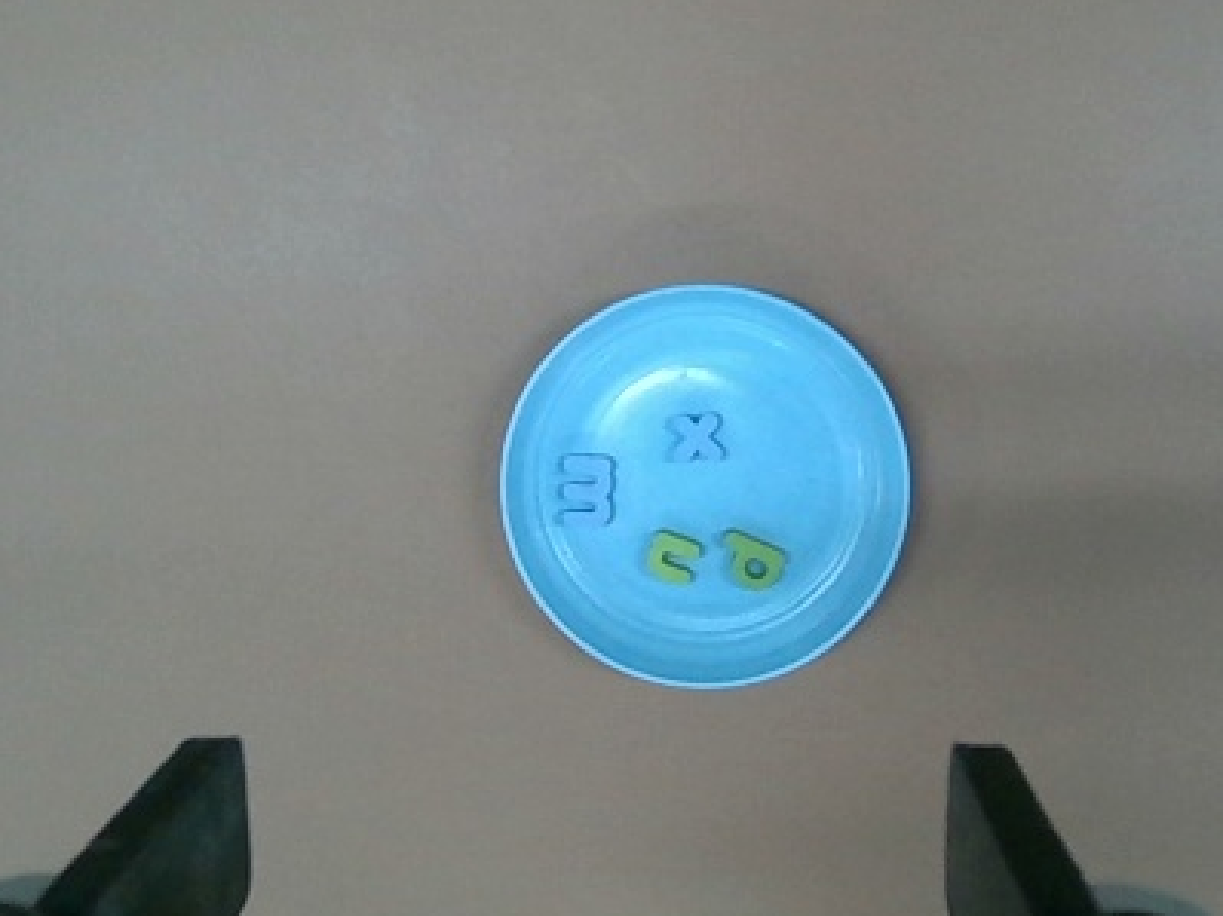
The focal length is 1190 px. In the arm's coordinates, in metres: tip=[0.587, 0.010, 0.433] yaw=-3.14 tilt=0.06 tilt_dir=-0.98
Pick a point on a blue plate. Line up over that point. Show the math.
Blue plate: at (706, 448)
Spot straight below the gripper: (682, 453)
Offset right in the picture ~ 0.012 m
Offset up in the picture ~ 0.002 m
Picture right, in the arm's axes = (cos(yaw), sin(yaw)) = (cos(-3.14), sin(-3.14)) = (-1.000, -0.002)
Picture up, in the arm's axes = (-sin(yaw), cos(yaw)) = (0.002, -1.000)
Move = offset right * picture right + offset up * picture up = 0.012 * (-1.000, -0.002) + 0.002 * (0.002, -1.000) = (-0.012, -0.002) m
Target = tip + move = (0.587, 0.010) + (-0.012, -0.002) = (0.575, 0.008) m
Distance to move = sqrt((-0.012)**2 + (-0.002)**2) = 0.012 m
Lined up before moving (within 0.02 m)? 0.012 < 0.02, so yes
